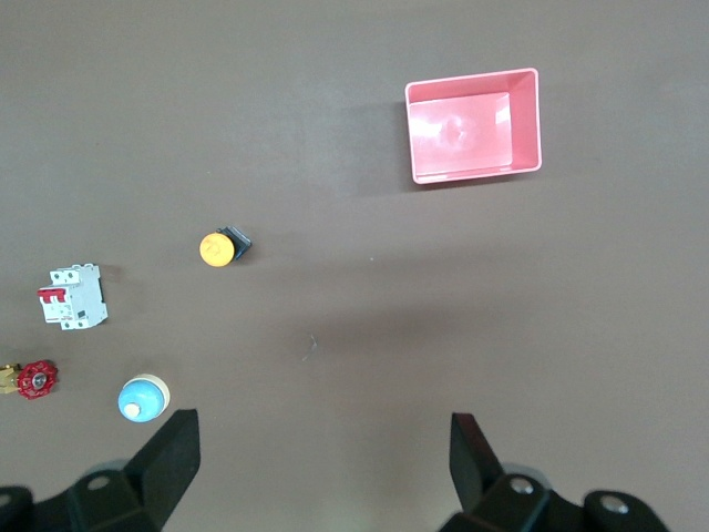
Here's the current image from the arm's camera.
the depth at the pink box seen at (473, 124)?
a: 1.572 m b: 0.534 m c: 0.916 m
b: 0.534 m

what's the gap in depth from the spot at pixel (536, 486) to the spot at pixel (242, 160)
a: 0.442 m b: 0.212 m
a: 0.442 m

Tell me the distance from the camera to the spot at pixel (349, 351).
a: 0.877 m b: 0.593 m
b: 0.593 m

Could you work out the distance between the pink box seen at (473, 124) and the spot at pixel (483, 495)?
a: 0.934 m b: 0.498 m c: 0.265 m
b: 0.498 m

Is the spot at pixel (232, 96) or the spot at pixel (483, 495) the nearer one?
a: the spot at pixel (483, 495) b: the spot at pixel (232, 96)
a: the spot at pixel (483, 495)

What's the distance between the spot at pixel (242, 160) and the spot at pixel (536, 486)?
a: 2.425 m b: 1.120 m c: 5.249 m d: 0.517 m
d: 0.517 m

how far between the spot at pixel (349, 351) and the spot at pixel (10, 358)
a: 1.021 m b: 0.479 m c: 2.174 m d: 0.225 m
b: 0.479 m

